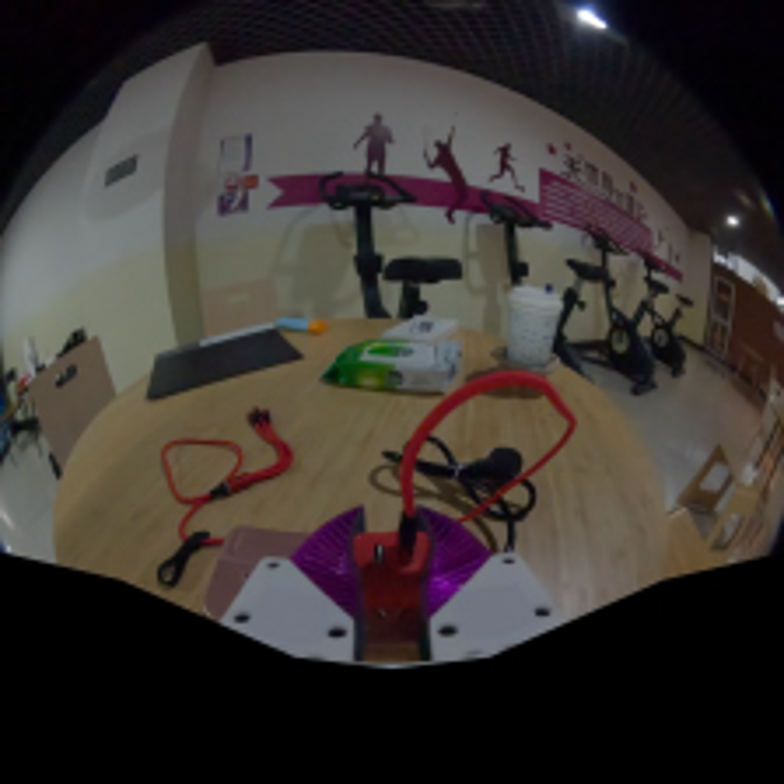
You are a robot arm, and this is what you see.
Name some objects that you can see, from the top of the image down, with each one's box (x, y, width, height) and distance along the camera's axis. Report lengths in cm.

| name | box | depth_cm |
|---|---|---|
| exercise bike | [318, 172, 144, 146] | 133.7 |
| exercise bike | [570, 224, 88, 172] | 232.5 |
| exercise bike | [553, 259, 56, 123] | 136.0 |
| white plastic cup | [508, 287, 56, 81] | 39.7 |
| black notebook | [147, 329, 154, 70] | 49.7 |
| green wet wipes pack | [322, 340, 140, 52] | 43.2 |
| red charging cable | [161, 410, 133, 132] | 36.2 |
| black power cable | [382, 438, 154, 115] | 26.0 |

